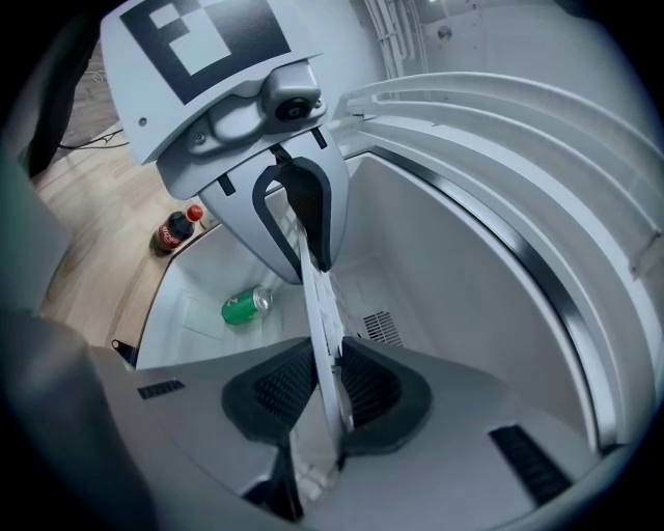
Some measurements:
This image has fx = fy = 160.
> is the green can at x=245, y=306 closer than 57 cm to the camera
True or false?
true
> is the spot at x=388, y=329 closer than 11 cm to the camera
True or false?
false
> is the spot at x=382, y=118 closer than 300 cm to the camera
True or false?
true
> is the spot at x=295, y=312 closer than 40 cm to the camera
True or false?
true
> is the spot at x=433, y=220 closer than 30 cm to the camera
True or false?
true
> is the spot at x=202, y=329 closer than 10 cm to the camera
True or false?
false
